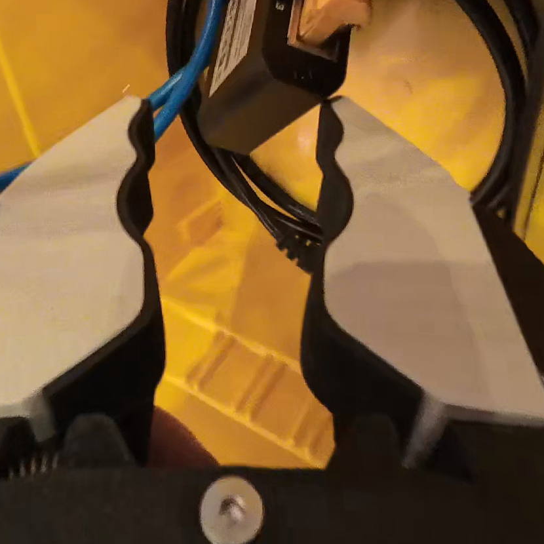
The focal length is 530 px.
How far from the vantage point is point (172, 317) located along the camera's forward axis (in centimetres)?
23.0

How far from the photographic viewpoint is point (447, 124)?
0.167 m

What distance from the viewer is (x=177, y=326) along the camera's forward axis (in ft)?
0.743

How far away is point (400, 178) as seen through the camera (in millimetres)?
98

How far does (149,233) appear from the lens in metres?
0.225

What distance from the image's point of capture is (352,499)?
5.7 centimetres

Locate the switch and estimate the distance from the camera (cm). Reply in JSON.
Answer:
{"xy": [263, 61], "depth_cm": 11.4}

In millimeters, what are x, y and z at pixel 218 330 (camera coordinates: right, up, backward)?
(-23, -19, -224)

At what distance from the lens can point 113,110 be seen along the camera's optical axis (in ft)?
0.359

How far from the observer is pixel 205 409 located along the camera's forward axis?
0.203 metres
